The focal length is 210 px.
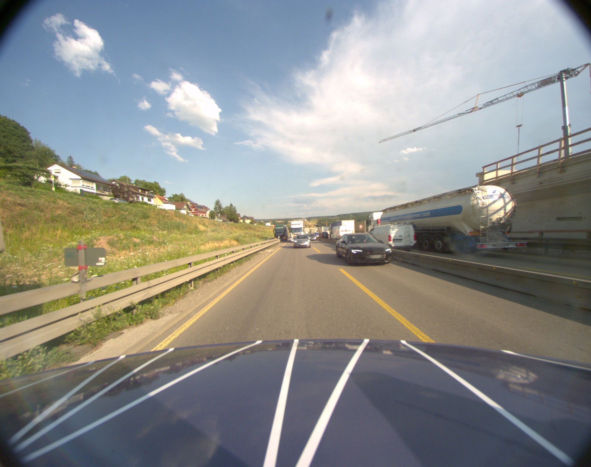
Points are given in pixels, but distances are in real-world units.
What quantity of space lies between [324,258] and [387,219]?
35.0 ft

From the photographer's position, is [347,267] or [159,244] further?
[159,244]

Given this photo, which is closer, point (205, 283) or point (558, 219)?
point (205, 283)

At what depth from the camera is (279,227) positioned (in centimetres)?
4682

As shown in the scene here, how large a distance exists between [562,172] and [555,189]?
104cm

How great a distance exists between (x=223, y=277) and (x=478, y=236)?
41.0ft

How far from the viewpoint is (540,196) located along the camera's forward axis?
1378 cm

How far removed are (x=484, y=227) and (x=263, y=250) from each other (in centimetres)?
1495

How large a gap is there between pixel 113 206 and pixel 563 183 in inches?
1909

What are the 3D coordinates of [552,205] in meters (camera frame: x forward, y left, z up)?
(13.52, -16.68, 1.99)

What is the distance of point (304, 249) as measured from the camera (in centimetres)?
2092

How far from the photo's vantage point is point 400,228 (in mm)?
12875

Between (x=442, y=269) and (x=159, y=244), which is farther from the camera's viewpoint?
(x=159, y=244)

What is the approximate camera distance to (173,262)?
9056 millimetres

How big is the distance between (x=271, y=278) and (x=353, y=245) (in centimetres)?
493

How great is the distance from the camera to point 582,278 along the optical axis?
6390mm

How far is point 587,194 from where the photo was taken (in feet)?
38.8

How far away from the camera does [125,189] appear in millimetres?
60638

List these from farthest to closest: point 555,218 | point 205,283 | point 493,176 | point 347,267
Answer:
point 493,176
point 555,218
point 347,267
point 205,283

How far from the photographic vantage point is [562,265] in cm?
842

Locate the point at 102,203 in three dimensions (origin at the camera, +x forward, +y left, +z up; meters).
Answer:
(31.59, 29.61, 4.91)

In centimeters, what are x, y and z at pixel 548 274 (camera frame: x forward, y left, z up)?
(706, -858, -131)

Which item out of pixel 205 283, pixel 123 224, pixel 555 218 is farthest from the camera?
pixel 123 224
